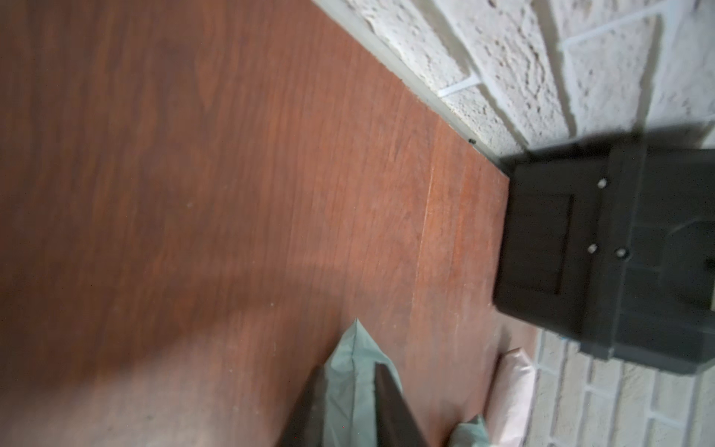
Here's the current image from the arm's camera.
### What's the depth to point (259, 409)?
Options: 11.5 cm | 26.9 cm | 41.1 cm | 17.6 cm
11.5 cm

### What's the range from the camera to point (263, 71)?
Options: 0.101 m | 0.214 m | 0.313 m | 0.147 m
0.101 m

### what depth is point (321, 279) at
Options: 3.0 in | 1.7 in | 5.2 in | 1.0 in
5.2 in

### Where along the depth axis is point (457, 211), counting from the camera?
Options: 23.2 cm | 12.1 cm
23.2 cm

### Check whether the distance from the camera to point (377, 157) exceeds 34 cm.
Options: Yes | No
No

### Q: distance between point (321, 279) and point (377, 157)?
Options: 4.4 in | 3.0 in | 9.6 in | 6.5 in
3.0 in

